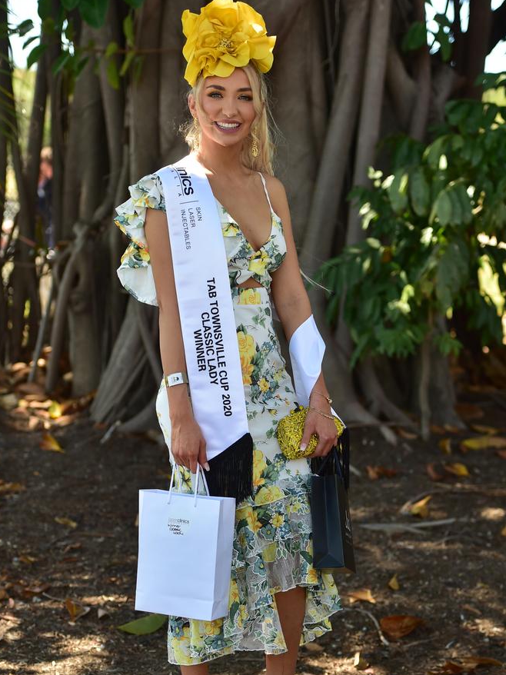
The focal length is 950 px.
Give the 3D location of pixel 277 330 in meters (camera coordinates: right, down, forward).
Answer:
(0.10, -0.03, 4.02)

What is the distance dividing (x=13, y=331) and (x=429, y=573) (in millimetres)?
2923

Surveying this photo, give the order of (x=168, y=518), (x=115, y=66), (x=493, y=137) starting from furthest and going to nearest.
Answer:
(x=115, y=66) > (x=493, y=137) > (x=168, y=518)

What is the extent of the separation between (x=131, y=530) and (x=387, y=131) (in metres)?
2.23

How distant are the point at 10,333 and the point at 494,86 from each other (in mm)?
2910

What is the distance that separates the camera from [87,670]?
259cm

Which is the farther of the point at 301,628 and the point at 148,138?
the point at 148,138

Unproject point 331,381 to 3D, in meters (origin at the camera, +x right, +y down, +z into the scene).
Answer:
(0.36, 0.20, 4.32)

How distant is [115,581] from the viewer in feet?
10.4

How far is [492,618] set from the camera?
2.93 metres

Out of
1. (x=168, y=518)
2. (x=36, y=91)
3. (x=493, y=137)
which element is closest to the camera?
(x=168, y=518)

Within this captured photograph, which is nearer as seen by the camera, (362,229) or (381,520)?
(381,520)

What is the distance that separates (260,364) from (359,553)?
4.99ft

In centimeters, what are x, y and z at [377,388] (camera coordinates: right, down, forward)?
(59, 24, 445)

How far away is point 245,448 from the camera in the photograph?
2.01 meters

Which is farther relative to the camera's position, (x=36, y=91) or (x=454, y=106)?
(x=36, y=91)

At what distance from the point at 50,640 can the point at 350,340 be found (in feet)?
6.98

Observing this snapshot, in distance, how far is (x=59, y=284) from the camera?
16.0 ft

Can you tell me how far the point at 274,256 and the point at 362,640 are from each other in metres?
1.33

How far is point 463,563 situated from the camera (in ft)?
10.8

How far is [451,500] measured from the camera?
3.78 meters

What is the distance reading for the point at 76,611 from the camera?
292cm

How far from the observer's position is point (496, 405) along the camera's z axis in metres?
4.90
